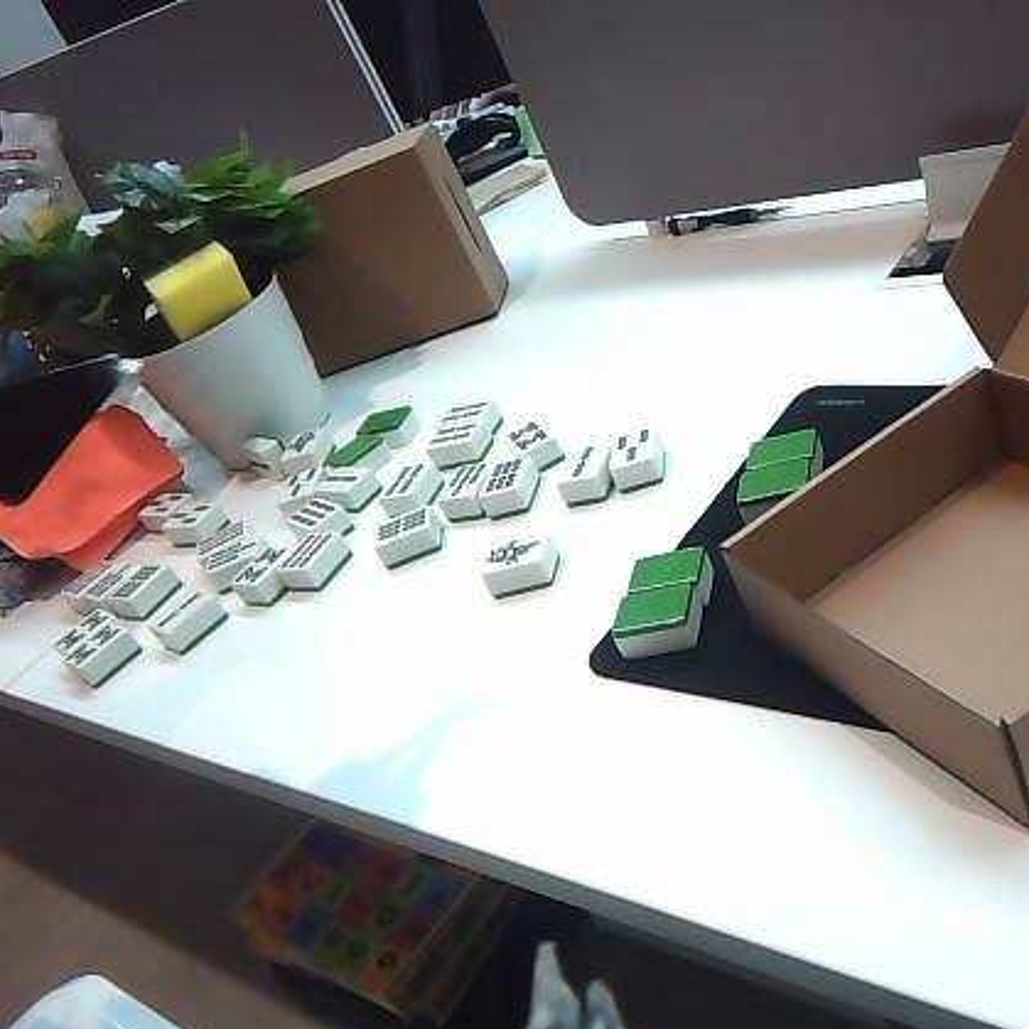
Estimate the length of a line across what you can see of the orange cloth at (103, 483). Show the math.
Real size ≈ 15.7 cm
Opposite edges: (12, 550), (163, 440)
Size in pixels = √((163 − 12)² + (550 − 440)²) = 187 px
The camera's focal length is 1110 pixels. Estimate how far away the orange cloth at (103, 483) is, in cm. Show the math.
Distance from the camera = focal length × real size / size in pixels = 1110 × 15.7 / 187 = 93.2 cm
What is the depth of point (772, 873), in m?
0.48
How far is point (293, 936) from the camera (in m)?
1.29
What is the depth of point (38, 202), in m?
1.37
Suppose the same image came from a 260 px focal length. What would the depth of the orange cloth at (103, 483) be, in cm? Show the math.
Distance from the camera = focal length × real size / size in pixels = 260 × 15.7 / 187 = 21.8 cm
